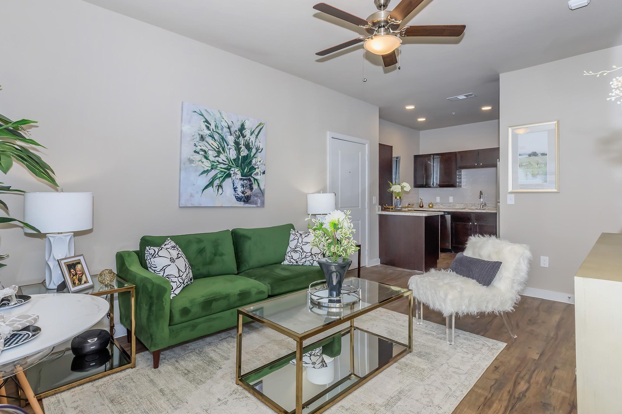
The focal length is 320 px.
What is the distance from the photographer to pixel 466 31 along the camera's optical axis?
3063 mm

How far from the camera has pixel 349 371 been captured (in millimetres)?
2146

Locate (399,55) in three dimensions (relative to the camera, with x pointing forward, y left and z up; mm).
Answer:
(3356, -924, 1578)

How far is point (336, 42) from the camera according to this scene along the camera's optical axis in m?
3.33

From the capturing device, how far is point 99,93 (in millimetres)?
2704

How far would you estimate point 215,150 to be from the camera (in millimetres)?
3435

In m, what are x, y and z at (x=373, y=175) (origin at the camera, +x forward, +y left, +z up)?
(5.58, -1.08, 0.54)

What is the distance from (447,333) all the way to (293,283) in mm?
1411

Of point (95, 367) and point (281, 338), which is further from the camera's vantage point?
point (281, 338)

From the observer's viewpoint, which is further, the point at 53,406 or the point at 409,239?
the point at 409,239

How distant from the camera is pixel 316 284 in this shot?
2841 mm

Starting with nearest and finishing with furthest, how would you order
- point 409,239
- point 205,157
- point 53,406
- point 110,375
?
1. point 53,406
2. point 110,375
3. point 205,157
4. point 409,239

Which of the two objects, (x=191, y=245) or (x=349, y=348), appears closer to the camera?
(x=349, y=348)

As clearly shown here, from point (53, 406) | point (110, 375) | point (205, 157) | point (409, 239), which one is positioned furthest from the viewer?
point (409, 239)

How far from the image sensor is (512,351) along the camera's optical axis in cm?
252

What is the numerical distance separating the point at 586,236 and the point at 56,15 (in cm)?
551

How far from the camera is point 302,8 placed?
2.71 meters

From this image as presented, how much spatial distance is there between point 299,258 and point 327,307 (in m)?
1.42

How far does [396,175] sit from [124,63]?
5517 mm

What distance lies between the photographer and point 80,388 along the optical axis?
201 centimetres

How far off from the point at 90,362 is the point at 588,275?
113 inches

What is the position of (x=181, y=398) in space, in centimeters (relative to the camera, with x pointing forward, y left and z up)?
(192, 77, -114)

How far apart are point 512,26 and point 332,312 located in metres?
3.04
